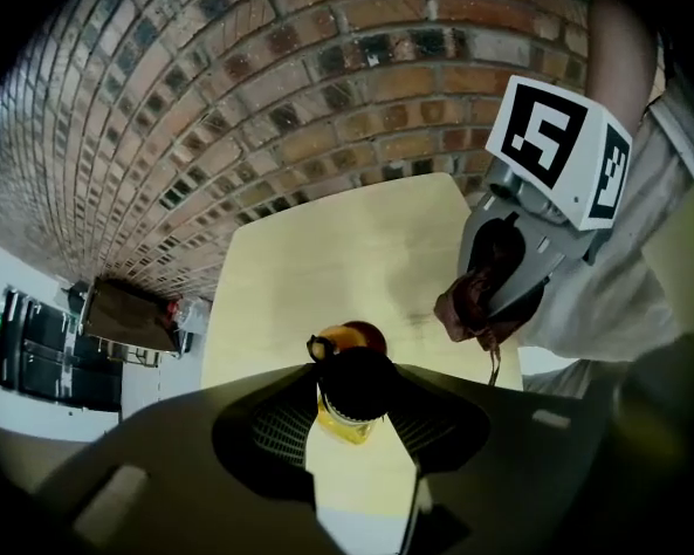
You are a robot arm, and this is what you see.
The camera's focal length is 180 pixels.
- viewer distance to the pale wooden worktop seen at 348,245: 33.0 cm.
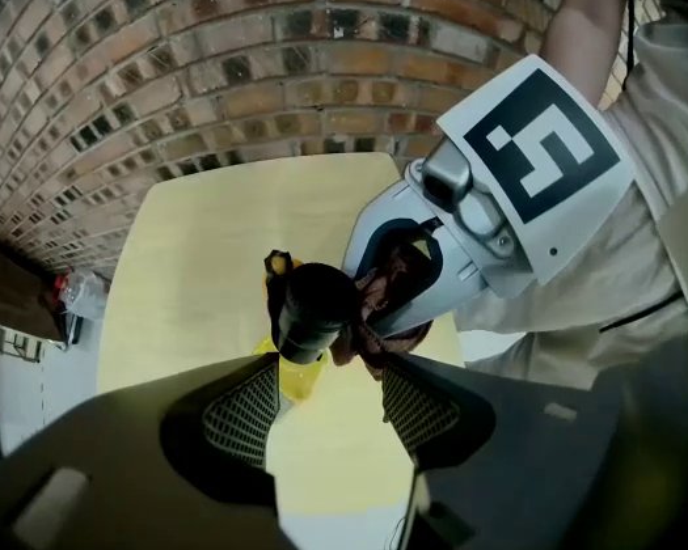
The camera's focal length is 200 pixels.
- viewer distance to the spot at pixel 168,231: 29.7 cm.
